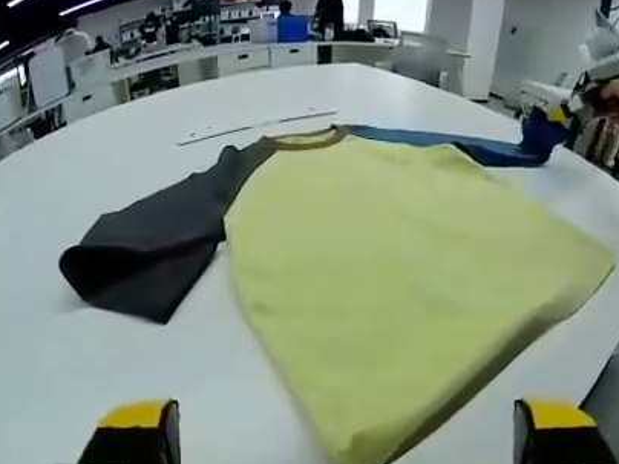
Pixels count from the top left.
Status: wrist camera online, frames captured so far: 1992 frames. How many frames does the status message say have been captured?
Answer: The status message says 1992 frames have been captured.
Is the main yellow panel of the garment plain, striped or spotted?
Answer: Plain
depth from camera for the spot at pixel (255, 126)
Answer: 0.537 metres
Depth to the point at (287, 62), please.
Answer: 2.279 metres
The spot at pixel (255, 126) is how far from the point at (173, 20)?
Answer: 5.791 metres
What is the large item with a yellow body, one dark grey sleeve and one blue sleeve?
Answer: It is a long-sleeved shirt.
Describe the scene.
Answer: A garment is spread out on a big white table in a room that looks like an office or lab. Yellow and black gripper tips show at the bottom edge, and part of a robot arm seems to be at the right. Counters, cabinets and a few people can be seen in the background.
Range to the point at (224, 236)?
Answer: 0.291 metres
